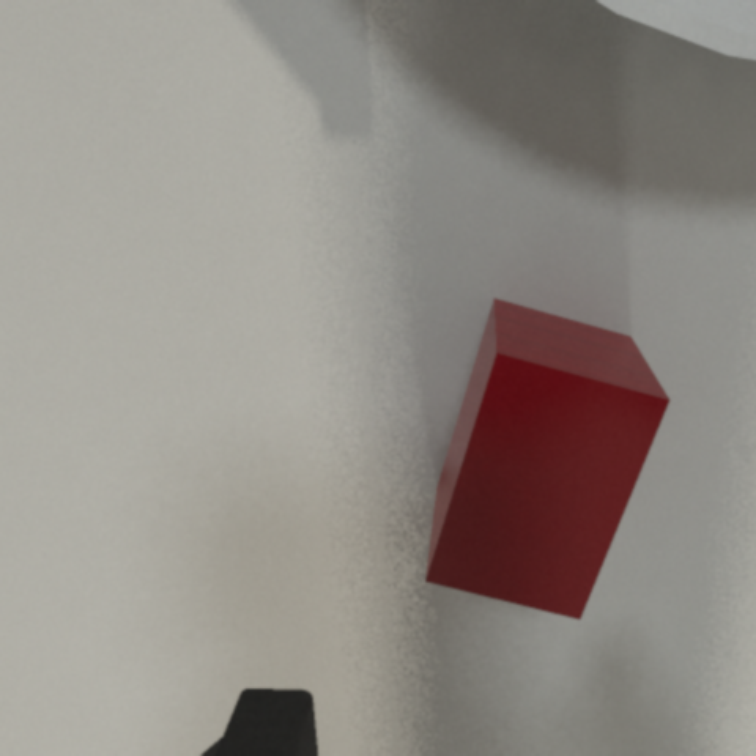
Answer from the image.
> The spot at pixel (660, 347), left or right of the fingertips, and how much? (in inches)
1.1 inches right
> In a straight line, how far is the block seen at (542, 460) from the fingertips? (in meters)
0.050 meters
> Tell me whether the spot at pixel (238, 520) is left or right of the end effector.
left
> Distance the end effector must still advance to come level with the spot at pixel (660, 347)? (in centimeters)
8.5 centimeters
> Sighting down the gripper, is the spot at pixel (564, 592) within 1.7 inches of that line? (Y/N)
Y
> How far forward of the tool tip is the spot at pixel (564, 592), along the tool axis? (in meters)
0.049 meters
